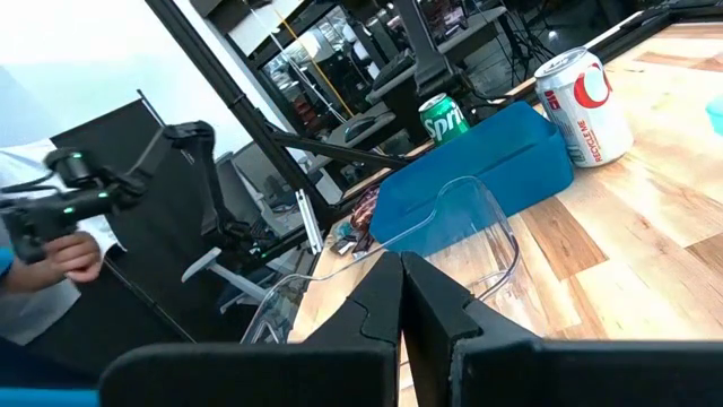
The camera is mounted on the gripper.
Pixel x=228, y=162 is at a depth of 85.6 inches.
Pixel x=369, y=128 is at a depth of 48.2 inches.
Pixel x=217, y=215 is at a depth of 35.0 inches.
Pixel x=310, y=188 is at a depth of 32.0 inches.
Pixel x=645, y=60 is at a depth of 21.9 inches.
